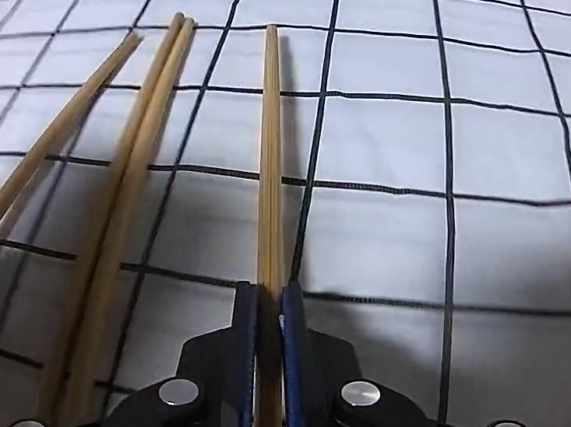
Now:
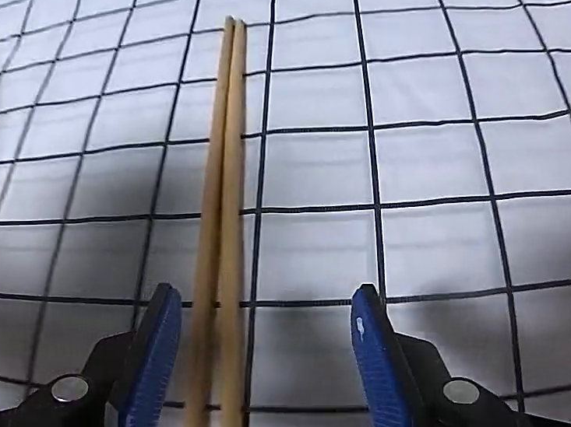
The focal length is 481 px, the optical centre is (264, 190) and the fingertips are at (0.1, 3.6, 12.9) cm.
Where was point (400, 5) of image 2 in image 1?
[387, 27]
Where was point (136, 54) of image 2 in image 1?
[71, 44]
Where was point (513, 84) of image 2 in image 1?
[509, 152]
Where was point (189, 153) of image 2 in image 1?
[85, 176]
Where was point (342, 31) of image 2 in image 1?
[307, 49]
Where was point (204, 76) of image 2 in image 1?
[131, 82]
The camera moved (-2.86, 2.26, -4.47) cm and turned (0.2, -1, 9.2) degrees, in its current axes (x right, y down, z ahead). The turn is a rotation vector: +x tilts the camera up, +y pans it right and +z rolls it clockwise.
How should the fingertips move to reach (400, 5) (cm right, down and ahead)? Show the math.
Match in image 1: (387, 27)
Lens distortion: too large to triangulate
Depth by eye ≈ 23.8 cm
Right of the camera ≈ 7.3 cm
Down from the camera ≈ -10.0 cm
Offset = (right, down, depth) - fingertips = (7.3, -10.0, 23.8) - (0.1, 3.6, 12.9) = (7.2, -13.6, 10.9) cm
Between the fingers? no
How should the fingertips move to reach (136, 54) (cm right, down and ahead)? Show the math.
Match in image 1: (71, 44)
Lens distortion: too large to triangulate
Depth by eye ≈ 26.2 cm
Right of the camera ≈ -7.4 cm
Down from the camera ≈ -7.8 cm
Offset = (right, down, depth) - fingertips = (-7.4, -7.8, 26.2) - (0.1, 3.6, 12.9) = (-7.5, -11.4, 13.3) cm
Between the fingers? no
